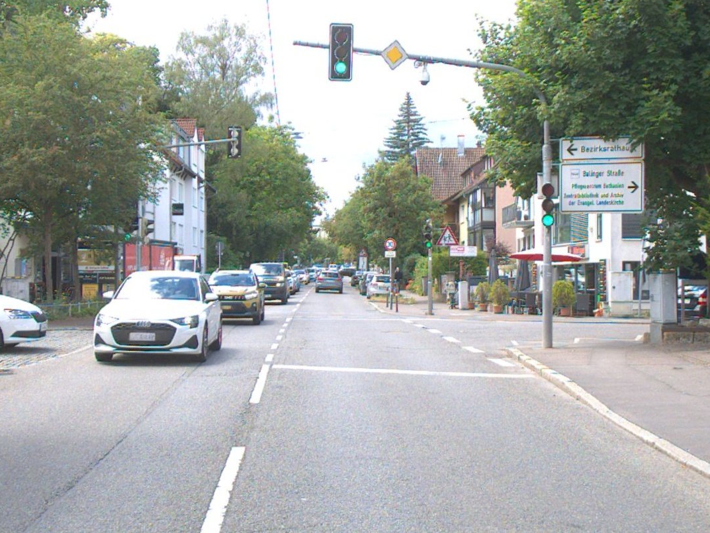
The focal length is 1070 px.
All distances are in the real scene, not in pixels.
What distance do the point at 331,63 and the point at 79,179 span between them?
33.6 feet

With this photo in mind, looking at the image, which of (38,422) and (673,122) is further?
(673,122)

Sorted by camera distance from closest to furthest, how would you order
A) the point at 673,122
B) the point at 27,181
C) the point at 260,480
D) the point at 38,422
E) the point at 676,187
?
the point at 260,480, the point at 38,422, the point at 673,122, the point at 676,187, the point at 27,181

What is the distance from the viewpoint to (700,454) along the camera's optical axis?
31.2 feet

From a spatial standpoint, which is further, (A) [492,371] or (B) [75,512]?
(A) [492,371]

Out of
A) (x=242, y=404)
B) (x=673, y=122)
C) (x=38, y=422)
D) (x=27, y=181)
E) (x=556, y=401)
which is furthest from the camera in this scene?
(x=27, y=181)

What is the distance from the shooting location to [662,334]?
2079cm

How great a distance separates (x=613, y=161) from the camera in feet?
67.8

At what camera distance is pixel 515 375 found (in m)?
16.9

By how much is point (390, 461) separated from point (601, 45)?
13.0 m

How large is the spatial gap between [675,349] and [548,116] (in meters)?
4.76

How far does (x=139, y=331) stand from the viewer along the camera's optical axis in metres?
17.1

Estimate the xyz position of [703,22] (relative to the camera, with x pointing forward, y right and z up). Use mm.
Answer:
(20219, 6579, 4383)

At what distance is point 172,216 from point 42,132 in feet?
128

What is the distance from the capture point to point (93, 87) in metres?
29.0

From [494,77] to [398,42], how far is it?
124 inches

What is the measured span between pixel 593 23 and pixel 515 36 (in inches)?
151

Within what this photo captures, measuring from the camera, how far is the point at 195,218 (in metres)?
74.5

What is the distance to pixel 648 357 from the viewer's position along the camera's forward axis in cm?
1874

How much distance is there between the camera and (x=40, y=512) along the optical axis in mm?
6859

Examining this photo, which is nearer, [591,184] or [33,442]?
[33,442]

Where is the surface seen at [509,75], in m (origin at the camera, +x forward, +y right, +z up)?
(22.11, 3.19, 3.75)

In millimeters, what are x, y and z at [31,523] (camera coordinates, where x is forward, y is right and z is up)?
(6629, -2014, -1522)
